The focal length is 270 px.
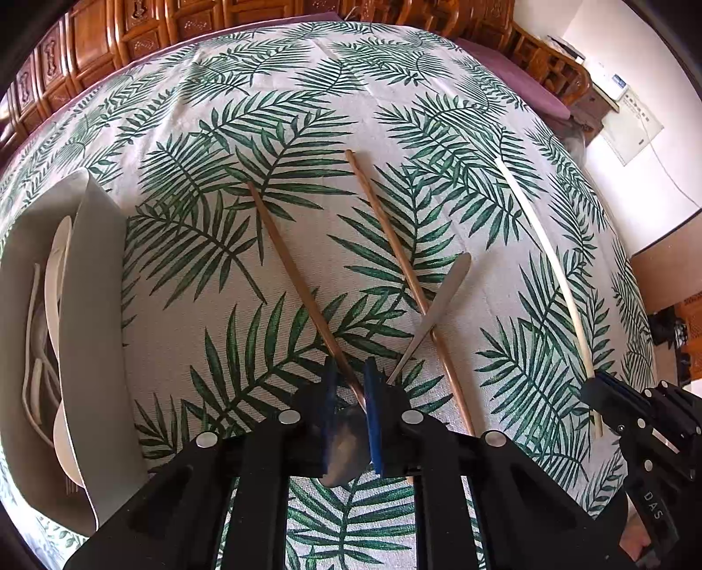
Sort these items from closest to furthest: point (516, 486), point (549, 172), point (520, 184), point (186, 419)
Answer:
point (516, 486) → point (186, 419) → point (520, 184) → point (549, 172)

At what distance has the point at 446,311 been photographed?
14.7cm

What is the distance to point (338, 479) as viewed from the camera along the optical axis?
111 millimetres

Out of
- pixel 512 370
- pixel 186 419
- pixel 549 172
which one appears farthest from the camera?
pixel 549 172

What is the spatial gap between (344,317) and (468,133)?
0.22m

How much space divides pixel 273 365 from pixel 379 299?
6.5cm

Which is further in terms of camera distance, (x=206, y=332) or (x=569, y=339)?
(x=569, y=339)

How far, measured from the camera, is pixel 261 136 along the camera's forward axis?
0.558 ft

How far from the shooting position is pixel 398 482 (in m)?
0.11

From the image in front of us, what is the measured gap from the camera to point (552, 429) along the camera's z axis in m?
0.13

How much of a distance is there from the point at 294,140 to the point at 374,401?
182 mm

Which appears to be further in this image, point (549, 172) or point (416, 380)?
point (549, 172)

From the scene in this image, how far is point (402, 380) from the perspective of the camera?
0.13 m

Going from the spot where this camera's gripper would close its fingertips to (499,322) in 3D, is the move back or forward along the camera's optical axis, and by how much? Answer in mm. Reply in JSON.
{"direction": "forward", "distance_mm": 19}

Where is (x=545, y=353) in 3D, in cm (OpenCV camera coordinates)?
(13.4, 3.8, 14.8)

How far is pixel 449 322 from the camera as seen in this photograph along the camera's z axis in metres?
0.14

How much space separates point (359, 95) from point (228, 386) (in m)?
0.26

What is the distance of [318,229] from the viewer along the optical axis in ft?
0.50

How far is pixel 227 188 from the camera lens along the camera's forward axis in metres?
0.15

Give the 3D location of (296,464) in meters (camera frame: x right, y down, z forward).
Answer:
(-0.015, 0.047, 0.065)

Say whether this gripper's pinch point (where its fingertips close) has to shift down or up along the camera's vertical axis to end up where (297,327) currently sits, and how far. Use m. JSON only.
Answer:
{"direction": "up", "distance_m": 0.020}

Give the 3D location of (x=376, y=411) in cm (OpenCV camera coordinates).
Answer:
(0.9, 3.8, 8.4)

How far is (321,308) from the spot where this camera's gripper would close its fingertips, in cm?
3.4

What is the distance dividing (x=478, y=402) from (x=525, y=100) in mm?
939

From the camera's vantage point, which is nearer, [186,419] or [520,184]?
[186,419]

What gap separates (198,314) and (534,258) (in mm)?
229

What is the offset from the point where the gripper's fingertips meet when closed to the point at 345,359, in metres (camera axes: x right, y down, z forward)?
(-0.003, -0.005, 0.001)
